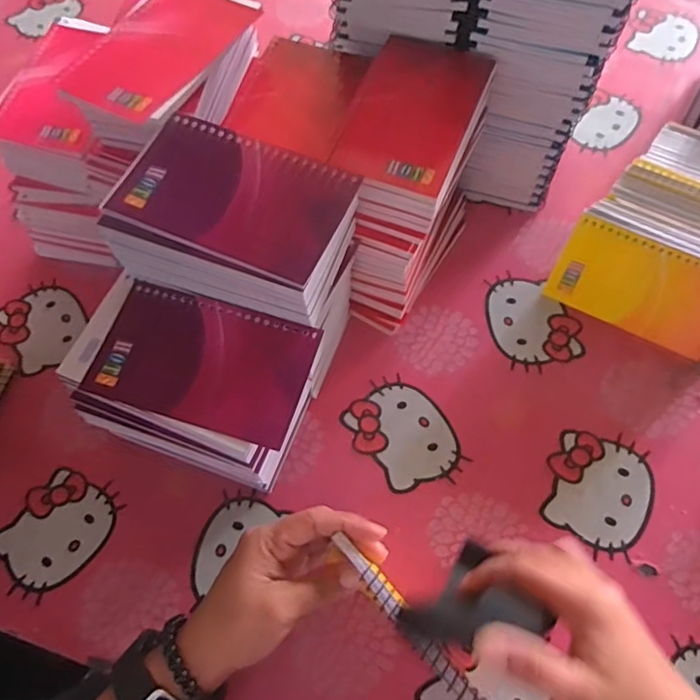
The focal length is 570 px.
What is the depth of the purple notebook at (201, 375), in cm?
34.7
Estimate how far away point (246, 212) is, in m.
0.328
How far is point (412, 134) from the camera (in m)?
0.379
